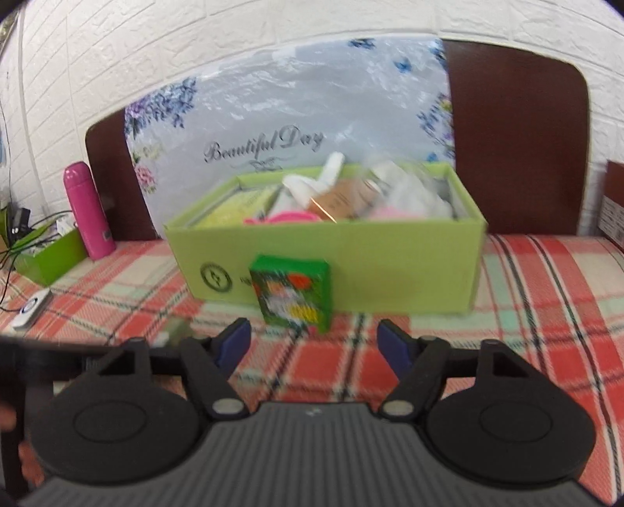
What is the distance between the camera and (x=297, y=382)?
0.19m

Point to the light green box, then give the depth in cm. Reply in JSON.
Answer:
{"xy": [390, 265], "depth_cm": 20.7}

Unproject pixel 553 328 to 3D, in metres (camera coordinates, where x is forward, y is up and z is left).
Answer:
(0.177, -0.063, -0.204)

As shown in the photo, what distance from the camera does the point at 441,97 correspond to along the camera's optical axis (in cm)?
26.8

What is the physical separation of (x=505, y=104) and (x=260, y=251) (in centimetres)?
31.5

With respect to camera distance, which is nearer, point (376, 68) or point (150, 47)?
point (376, 68)

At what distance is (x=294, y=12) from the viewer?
0.882ft

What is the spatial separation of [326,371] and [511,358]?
0.484 ft

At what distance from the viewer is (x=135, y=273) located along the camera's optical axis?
14.47 inches

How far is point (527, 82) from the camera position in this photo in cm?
22.3

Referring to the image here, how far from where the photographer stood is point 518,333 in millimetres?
188

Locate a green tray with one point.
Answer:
(50, 257)

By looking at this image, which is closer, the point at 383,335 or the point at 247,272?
the point at 383,335

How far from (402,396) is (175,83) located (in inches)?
17.68

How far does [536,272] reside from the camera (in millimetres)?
236

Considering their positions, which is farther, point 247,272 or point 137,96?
point 137,96

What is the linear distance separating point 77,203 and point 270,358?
489 millimetres

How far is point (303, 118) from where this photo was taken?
12.57 inches

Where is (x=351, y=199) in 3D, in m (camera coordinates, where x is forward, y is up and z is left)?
(0.247, 0.048, -0.033)
